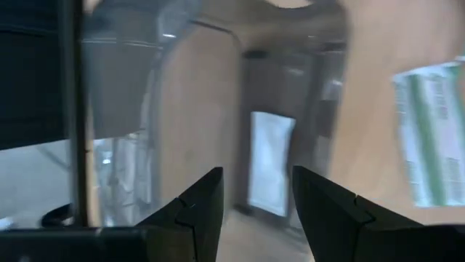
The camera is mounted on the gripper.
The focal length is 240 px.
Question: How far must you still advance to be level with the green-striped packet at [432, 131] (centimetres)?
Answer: 4 cm.

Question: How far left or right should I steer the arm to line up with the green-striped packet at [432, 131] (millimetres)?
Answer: 110 mm right.

